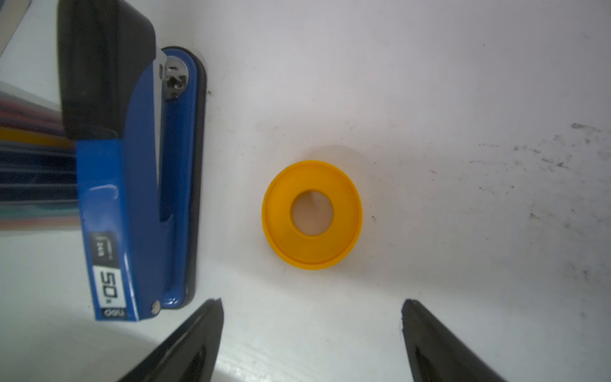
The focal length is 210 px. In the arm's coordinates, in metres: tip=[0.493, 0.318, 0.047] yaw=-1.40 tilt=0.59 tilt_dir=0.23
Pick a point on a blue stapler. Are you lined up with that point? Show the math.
Blue stapler: pixel (132, 198)
Where the gripper would land: (310, 285)
Offset right in the image: about -0.081 m
Offset up in the image: about 0.046 m
Image right, in the arm's axes = (cos(yaw), sin(yaw)) = (cos(-1.40), sin(-1.40)) = (0.170, -0.985)
Image up, in the arm's axes = (-sin(yaw), cos(yaw)) = (0.985, 0.170)
Move = offset right * image right + offset up * image up = -0.081 * (0.170, -0.985) + 0.046 * (0.985, 0.170) = (0.032, 0.088) m
New position = tip + move = (0.493, 0.318) + (0.032, 0.088) = (0.525, 0.406) m
Distance to move = sqrt(0.032^2 + 0.088^2) = 0.094 m
Lined up (within 0.02 m)? 0.094 >= 0.02, so no
